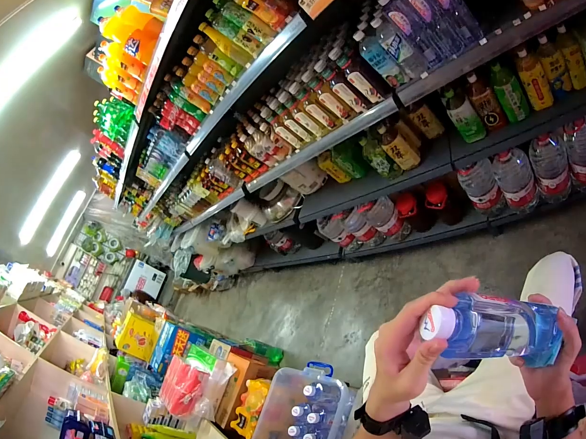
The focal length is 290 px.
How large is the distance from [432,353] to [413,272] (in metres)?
1.40

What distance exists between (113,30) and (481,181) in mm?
1588

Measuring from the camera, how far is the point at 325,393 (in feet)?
2.56

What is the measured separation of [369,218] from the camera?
4.768 feet

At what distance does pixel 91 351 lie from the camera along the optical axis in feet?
5.31

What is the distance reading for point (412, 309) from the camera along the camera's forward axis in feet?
0.75

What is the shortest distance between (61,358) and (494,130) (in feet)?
8.80

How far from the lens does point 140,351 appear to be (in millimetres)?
1640

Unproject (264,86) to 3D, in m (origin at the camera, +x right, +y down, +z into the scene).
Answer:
(-0.129, -0.614, 1.242)

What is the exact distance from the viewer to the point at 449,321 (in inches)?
8.03

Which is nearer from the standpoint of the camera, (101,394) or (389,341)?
(389,341)

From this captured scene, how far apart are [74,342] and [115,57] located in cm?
187.1

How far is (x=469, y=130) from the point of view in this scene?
814 millimetres

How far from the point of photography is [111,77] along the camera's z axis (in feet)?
3.25

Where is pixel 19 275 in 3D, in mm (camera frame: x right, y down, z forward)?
(-1940, 473, 1370)

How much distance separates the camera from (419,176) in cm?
111.8

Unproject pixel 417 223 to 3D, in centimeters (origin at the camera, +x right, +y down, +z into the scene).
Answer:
(61.3, 2.8, 134.7)

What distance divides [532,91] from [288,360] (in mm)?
2040

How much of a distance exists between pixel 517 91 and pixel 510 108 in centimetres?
6.4
